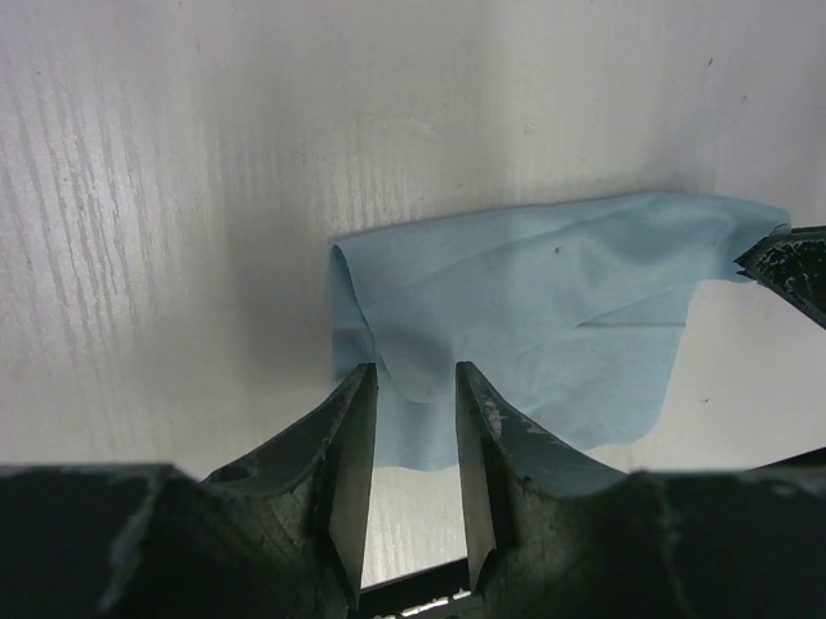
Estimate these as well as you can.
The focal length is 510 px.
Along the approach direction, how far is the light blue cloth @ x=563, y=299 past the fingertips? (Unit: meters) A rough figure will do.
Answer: roughly 0.03 meters
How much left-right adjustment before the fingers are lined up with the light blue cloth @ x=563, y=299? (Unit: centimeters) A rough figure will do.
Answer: right: 5 centimeters
